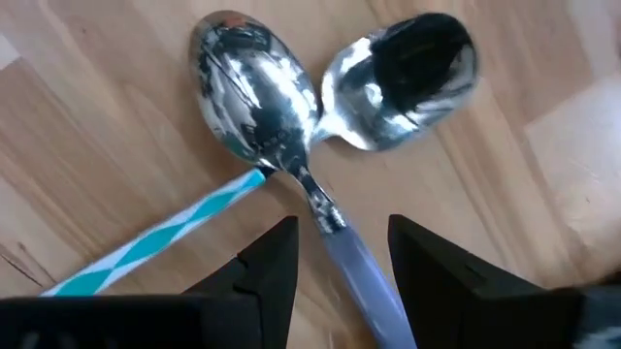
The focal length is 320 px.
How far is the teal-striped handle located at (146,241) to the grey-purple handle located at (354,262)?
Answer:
0.074 m.
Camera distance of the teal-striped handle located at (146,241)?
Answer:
0.106 m.
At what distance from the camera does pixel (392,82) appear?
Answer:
0.101 m.
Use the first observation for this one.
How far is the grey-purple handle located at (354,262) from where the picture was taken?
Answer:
0.118 m.
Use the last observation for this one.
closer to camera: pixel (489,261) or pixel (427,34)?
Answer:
Pixel (427,34).
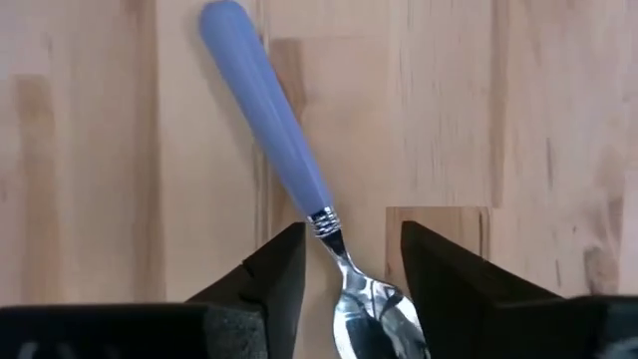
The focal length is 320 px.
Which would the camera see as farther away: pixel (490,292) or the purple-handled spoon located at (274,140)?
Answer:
The purple-handled spoon located at (274,140).
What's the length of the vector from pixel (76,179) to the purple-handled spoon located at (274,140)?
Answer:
0.083 m.
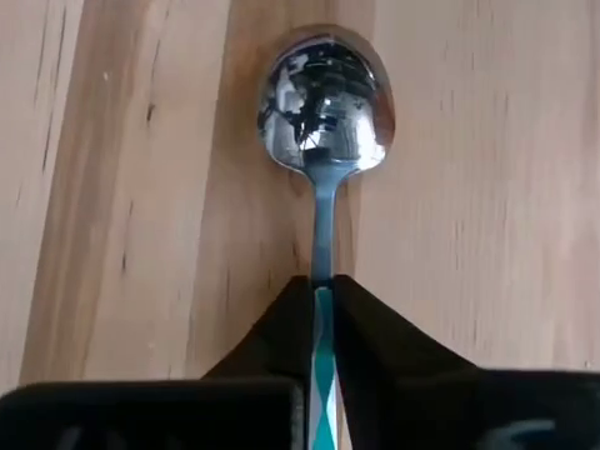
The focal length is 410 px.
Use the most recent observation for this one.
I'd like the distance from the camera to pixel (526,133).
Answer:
0.104 m.
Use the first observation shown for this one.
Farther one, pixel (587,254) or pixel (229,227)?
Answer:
Pixel (587,254).
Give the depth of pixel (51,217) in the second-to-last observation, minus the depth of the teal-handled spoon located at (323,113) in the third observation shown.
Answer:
0.034 m.
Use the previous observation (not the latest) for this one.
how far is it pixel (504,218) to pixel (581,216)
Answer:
0.028 m.
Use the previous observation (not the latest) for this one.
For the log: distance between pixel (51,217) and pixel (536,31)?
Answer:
0.197 m.
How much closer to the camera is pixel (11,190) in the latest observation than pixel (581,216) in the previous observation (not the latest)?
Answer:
0.021 m.
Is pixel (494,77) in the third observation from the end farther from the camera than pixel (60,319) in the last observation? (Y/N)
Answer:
Y.
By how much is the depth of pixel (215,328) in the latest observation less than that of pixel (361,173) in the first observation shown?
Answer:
0.022 m.
